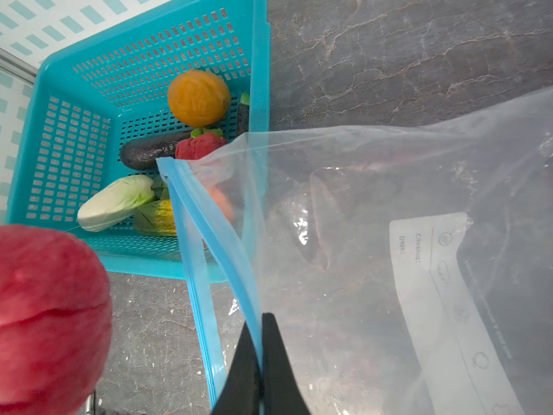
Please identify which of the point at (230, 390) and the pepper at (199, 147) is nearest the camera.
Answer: the point at (230, 390)
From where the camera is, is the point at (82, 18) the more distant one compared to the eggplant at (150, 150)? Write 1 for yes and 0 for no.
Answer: 1
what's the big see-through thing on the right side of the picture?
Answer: a clear plastic zip bag
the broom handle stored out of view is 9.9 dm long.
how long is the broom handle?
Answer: 9.9 dm
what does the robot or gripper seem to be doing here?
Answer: it seems to be handling a clear zip bag near some produce.
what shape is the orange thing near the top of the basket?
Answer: round, like a ball
